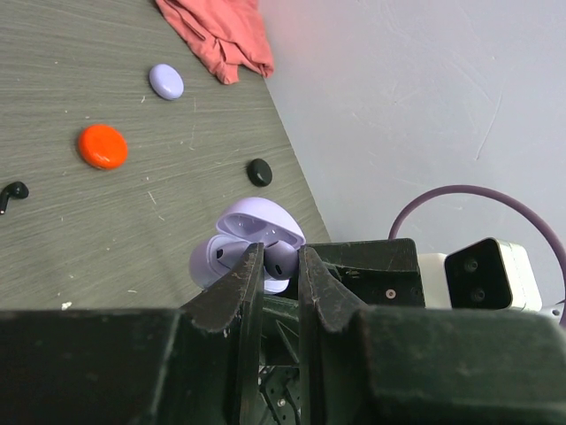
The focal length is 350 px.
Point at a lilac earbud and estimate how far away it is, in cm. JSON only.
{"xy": [279, 256], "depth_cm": 15.2}
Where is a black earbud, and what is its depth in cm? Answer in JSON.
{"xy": [16, 189], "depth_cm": 29.5}
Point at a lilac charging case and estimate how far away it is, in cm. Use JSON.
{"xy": [254, 219], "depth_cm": 15.4}
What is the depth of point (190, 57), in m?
0.550
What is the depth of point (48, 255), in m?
0.308
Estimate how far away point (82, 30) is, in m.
0.407
